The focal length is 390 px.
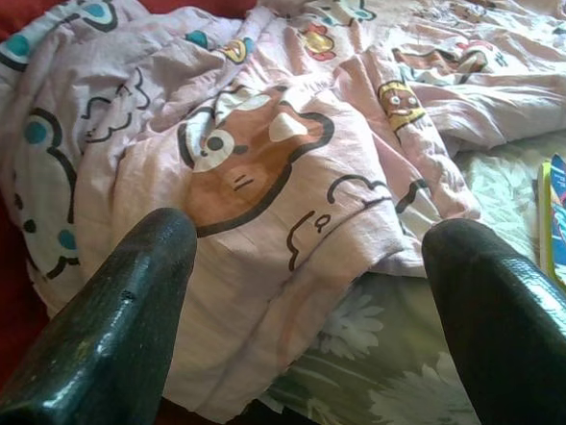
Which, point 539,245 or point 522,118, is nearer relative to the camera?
point 539,245

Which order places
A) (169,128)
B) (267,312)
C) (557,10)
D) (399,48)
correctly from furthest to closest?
1. (557,10)
2. (399,48)
3. (169,128)
4. (267,312)

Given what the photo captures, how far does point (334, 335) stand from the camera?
14.77 inches

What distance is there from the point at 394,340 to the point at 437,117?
275 mm

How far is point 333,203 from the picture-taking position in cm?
32.4

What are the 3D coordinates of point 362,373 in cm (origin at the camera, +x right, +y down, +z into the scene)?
(8.0, 16.2, 38.9)

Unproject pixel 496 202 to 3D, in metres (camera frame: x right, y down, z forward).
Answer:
(0.244, -0.012, 0.444)

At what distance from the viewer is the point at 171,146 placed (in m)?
0.445

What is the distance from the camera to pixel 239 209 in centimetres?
35.7

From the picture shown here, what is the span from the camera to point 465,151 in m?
0.505

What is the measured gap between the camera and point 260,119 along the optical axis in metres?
0.420

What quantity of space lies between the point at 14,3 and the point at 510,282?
59.0cm

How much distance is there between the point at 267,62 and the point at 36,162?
0.357 metres

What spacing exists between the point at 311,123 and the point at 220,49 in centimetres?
25.9

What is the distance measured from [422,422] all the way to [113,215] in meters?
0.392

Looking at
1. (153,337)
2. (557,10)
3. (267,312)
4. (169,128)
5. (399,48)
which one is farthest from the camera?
(557,10)

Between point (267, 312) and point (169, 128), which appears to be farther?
point (169, 128)

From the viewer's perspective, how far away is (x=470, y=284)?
0.262 feet

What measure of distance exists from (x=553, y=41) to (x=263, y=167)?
0.757 m

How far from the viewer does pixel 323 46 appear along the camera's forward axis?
0.732 metres

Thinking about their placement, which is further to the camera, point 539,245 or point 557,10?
point 557,10

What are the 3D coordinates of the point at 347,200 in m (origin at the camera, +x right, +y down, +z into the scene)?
(0.052, -0.010, 0.322)

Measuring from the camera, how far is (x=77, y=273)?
0.485m
